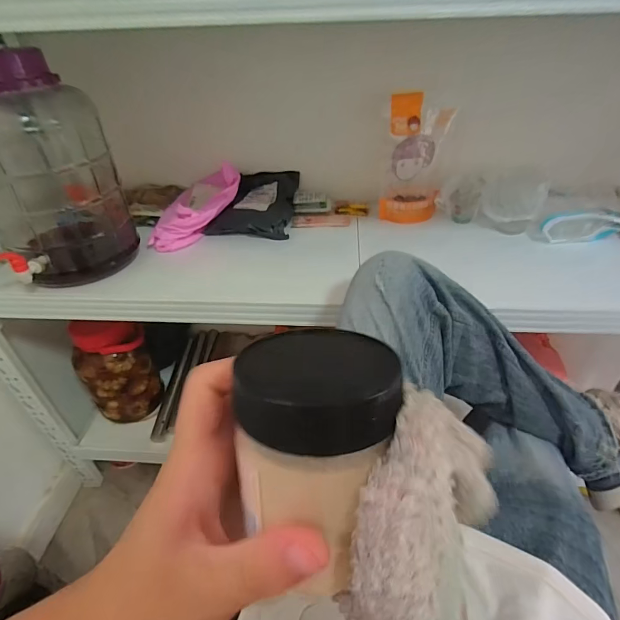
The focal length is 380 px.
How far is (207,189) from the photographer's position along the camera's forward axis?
2.927 feet

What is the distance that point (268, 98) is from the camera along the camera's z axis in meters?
1.106

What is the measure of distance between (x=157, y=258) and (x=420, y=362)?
559 millimetres

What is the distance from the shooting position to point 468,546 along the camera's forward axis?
367mm

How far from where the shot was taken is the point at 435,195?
2.802 feet

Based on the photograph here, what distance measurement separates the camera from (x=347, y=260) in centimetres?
76.9

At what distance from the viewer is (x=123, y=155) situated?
3.406ft

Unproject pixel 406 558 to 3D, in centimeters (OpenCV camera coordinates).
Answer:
(2.9, 7.5, 11.5)

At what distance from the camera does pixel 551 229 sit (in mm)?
758

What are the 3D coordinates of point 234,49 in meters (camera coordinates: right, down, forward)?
(-0.196, -0.678, 1.000)

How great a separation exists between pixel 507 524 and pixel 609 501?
27.2cm

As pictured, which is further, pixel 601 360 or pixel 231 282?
pixel 601 360

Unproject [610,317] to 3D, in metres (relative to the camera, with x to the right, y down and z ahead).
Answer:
(0.693, 0.018, 0.886)

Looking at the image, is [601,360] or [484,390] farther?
[601,360]

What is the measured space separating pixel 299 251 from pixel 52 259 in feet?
1.449

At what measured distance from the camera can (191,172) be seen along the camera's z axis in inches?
46.11

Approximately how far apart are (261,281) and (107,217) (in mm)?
300

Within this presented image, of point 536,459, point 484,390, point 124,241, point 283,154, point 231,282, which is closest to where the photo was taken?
point 536,459

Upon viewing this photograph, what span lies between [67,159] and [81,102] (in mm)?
95

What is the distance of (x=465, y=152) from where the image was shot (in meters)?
0.943

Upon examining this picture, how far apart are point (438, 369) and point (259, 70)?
96.6cm

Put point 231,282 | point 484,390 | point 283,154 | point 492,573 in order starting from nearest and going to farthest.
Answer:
point 492,573
point 484,390
point 231,282
point 283,154

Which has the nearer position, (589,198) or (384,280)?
(384,280)
